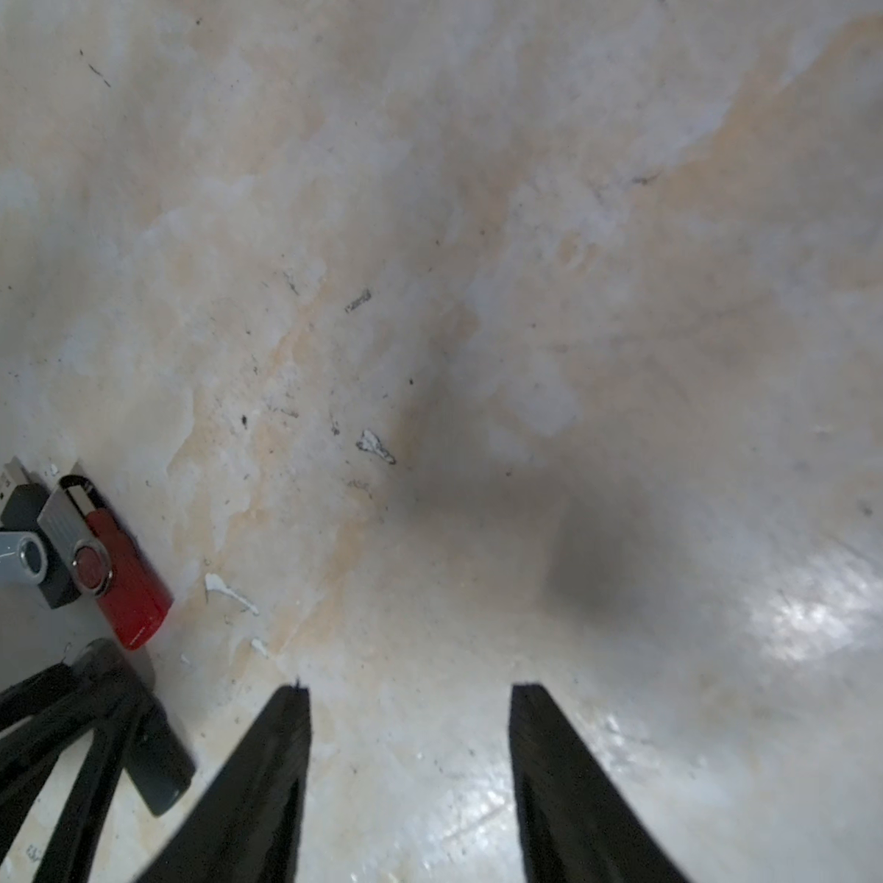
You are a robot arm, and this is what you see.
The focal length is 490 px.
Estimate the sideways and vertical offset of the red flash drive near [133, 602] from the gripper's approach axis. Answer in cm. Left 8 centimeters, down 2 centimeters.
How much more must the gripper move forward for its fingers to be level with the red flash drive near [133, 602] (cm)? 5 centimeters.
